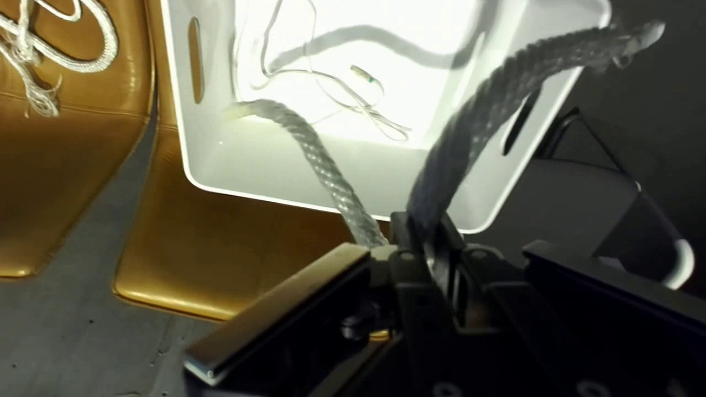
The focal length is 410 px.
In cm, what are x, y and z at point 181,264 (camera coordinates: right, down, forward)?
(-21.3, 8.2, 50.5)

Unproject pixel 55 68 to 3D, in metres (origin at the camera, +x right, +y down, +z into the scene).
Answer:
(-0.409, -0.178, 0.557)

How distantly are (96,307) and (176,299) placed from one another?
181mm

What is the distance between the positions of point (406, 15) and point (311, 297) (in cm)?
46.7

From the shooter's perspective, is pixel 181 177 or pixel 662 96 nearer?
pixel 181 177

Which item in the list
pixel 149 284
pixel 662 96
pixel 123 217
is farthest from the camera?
pixel 662 96

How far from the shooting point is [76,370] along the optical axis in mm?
509

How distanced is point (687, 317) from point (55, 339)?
2.162ft

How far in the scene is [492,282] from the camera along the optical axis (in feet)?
0.36

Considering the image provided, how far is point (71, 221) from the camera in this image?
1.574ft

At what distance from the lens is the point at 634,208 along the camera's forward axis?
1.12 metres

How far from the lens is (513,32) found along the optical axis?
49.6 centimetres

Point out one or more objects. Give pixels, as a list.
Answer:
- rope (325, 165)

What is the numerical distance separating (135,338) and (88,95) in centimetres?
34.5

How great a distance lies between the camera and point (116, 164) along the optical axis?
536 mm

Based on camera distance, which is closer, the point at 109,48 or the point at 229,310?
the point at 229,310

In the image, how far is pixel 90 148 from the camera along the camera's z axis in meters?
0.54

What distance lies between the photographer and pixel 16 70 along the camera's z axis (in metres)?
0.56
